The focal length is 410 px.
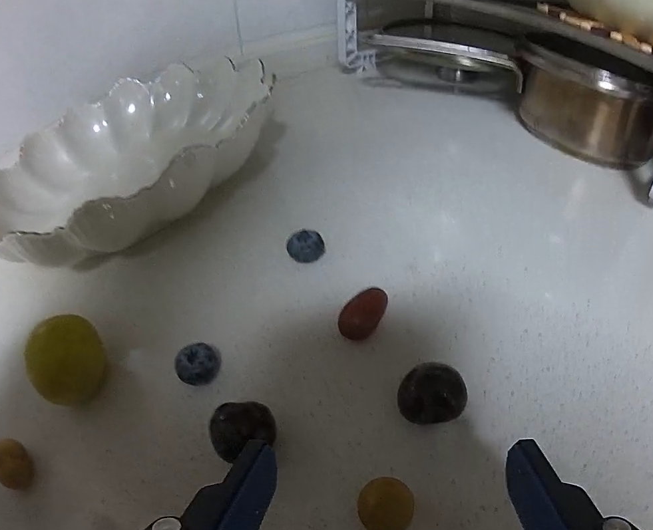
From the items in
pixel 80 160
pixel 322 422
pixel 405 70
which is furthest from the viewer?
pixel 405 70

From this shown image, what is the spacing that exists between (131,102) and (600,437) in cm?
50.2

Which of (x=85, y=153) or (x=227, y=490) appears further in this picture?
(x=85, y=153)

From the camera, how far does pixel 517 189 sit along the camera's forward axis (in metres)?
0.29

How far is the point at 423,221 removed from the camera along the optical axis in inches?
10.57

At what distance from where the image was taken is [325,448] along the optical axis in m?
0.17

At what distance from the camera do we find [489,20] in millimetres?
495

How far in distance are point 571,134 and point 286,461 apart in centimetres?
35.3

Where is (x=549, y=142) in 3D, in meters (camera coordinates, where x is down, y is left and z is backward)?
(-0.127, -0.207, -0.343)

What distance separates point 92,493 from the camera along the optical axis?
0.16m

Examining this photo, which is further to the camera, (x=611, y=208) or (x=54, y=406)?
(x=611, y=208)

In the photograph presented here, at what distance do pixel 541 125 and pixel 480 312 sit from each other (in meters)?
0.24

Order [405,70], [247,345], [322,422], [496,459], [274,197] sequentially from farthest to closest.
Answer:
[405,70]
[274,197]
[247,345]
[322,422]
[496,459]

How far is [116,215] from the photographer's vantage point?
8.74 inches

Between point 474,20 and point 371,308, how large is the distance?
531 mm

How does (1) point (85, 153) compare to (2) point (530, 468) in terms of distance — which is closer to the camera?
(2) point (530, 468)

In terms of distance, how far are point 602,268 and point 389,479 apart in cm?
19.9

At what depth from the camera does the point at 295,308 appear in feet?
0.73

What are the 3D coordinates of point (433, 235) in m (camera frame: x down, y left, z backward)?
(-0.020, -0.067, -0.257)

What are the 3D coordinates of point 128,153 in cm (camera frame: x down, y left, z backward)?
(-12.4, 21.1, -39.0)

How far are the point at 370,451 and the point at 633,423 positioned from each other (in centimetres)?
13.3

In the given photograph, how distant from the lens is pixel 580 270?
22.6 centimetres

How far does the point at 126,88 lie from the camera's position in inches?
15.54
